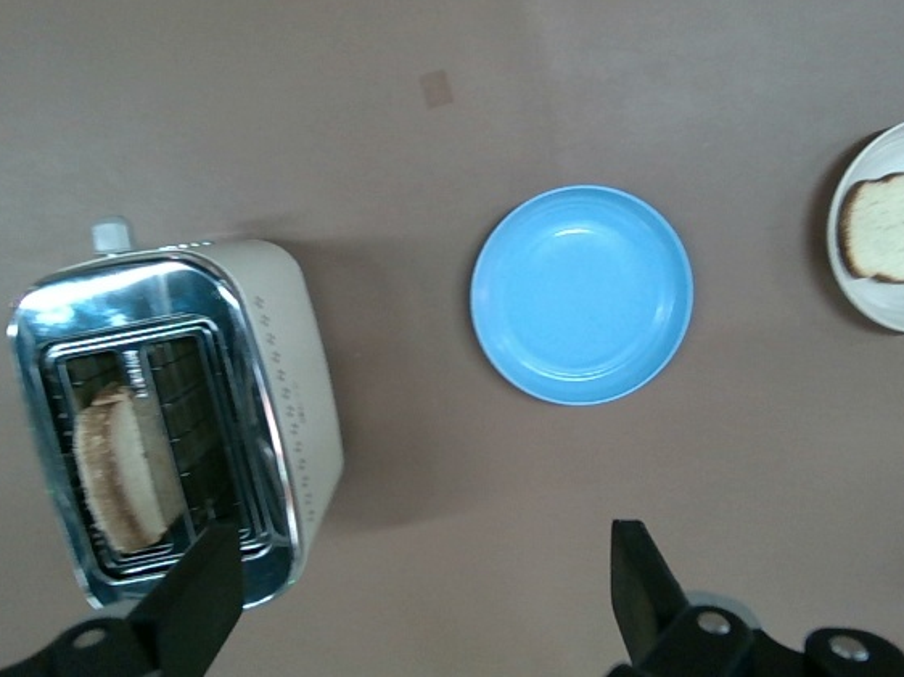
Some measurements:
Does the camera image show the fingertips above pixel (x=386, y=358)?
No

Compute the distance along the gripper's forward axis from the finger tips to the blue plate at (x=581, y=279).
0.409 m

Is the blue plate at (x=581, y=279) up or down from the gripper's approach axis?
Up

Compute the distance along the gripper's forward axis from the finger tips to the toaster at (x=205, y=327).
0.228 m

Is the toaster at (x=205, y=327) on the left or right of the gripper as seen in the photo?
Left

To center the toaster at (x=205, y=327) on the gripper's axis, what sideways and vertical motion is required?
Left: 0.156 m / up: 0.024 m

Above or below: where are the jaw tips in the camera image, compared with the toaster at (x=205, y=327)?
Below

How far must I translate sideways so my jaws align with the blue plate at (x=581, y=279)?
Right: 0.111 m

